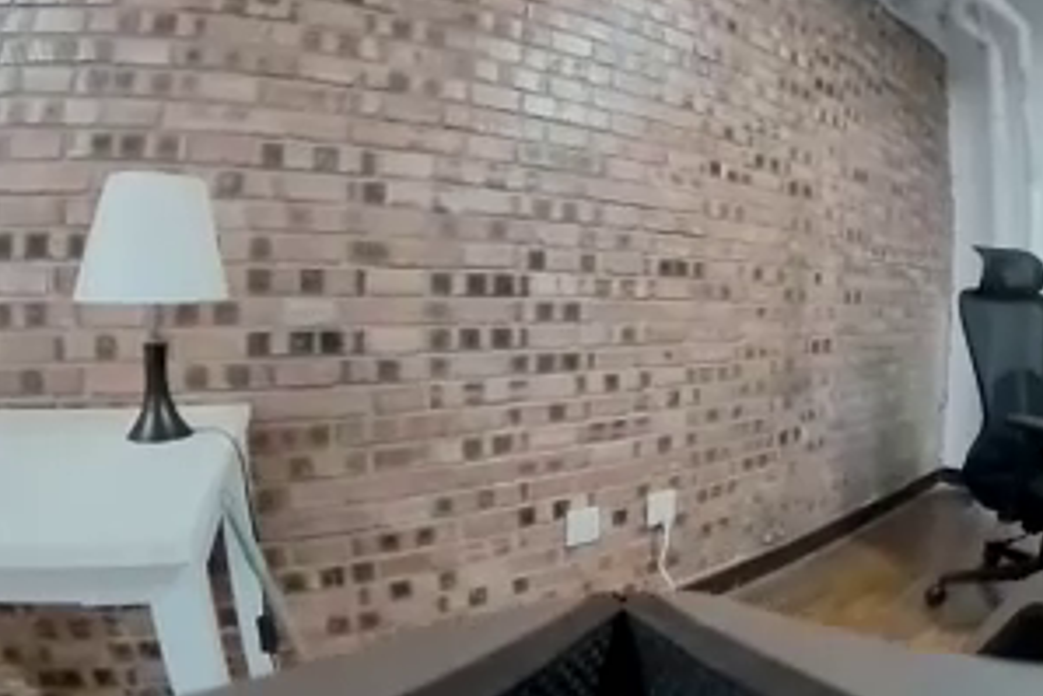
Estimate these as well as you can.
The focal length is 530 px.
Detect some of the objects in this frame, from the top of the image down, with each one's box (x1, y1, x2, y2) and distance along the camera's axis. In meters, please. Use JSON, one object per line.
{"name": "white table lamp", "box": [74, 171, 231, 444], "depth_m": 0.547}
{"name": "black object", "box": [126, 339, 192, 444], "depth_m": 0.597}

